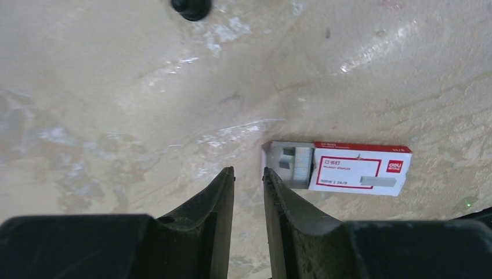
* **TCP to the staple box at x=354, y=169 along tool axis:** 2.9 cm
